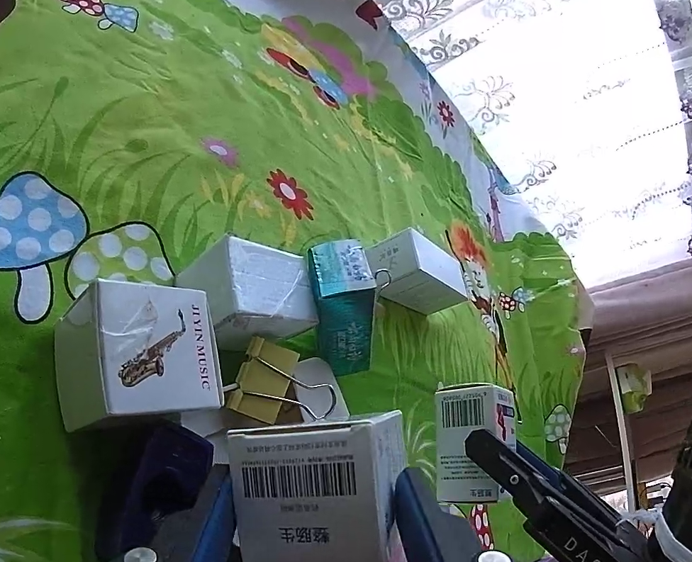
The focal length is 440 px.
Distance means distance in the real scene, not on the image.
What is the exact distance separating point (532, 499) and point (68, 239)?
0.236 metres

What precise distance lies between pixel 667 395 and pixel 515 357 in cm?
138.2

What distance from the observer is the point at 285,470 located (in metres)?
0.097

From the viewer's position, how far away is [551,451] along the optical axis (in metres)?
0.516

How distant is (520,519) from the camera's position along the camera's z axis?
39.3 centimetres

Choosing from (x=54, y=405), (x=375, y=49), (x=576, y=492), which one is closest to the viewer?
(x=54, y=405)

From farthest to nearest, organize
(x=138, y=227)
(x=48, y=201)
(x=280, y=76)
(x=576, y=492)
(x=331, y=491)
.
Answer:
(x=280, y=76), (x=576, y=492), (x=138, y=227), (x=48, y=201), (x=331, y=491)

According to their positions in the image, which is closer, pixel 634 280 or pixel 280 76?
pixel 280 76

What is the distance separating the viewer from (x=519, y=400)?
0.515 metres

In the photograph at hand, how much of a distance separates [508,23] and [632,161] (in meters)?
0.414

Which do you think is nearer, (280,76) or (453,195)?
(280,76)

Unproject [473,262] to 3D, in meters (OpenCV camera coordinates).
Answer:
(0.165, -0.028, 0.555)

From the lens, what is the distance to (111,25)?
0.698 feet

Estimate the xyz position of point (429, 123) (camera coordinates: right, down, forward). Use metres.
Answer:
(0.117, -0.223, 0.580)

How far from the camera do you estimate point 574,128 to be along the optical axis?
2.347 feet

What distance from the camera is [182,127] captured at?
0.227 meters

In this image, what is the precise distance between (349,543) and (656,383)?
1863 millimetres

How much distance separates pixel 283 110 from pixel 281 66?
0.071m

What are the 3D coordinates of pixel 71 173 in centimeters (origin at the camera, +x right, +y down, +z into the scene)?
(-11.6, -5.2, 16.0)

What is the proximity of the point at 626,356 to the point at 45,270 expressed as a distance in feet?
4.714

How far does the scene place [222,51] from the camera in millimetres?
294

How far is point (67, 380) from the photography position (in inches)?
4.55

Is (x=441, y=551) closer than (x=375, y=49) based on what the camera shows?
Yes
